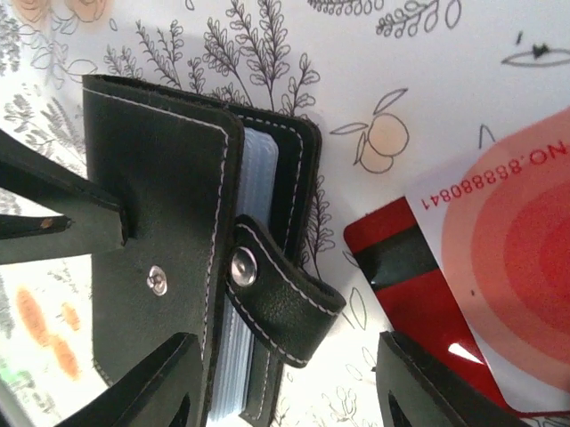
Measured at the fingertips, my distance to the card holder at (165, 133) is 64 mm.
